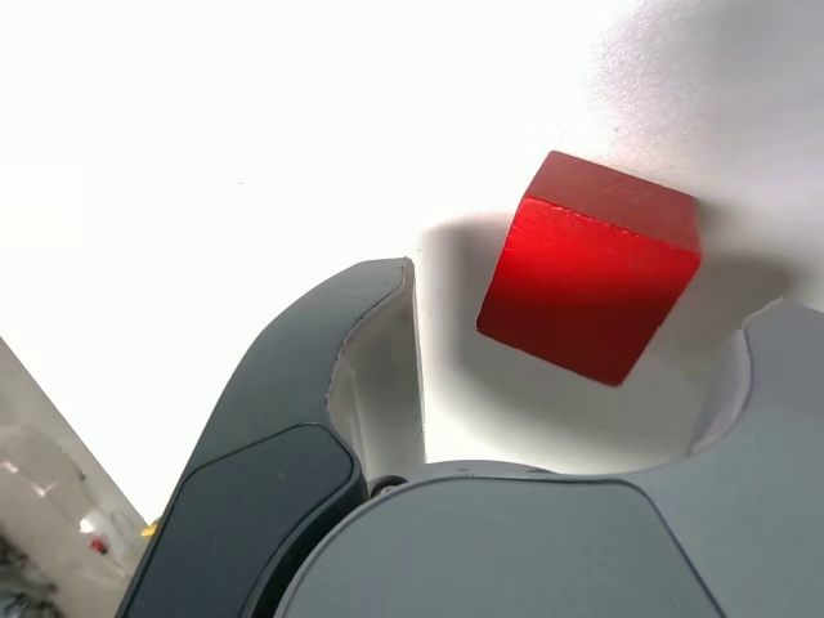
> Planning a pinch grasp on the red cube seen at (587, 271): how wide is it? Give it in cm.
3.9cm
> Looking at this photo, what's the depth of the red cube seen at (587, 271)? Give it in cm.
11.4cm
